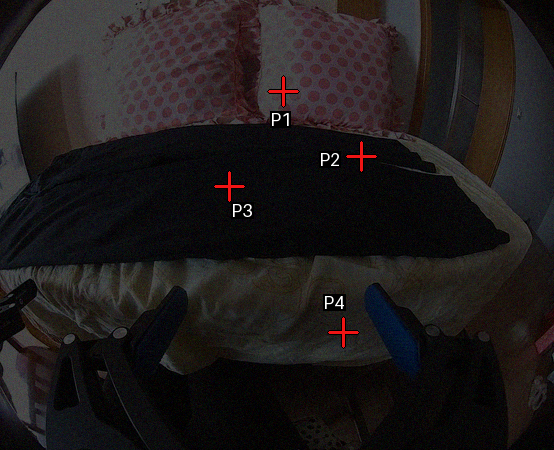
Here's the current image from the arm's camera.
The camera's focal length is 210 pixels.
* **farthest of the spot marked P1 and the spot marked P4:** The spot marked P1.
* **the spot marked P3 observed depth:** 8.3 inches.
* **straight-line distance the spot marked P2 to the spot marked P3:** 8.9 inches.
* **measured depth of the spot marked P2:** 12.5 inches.
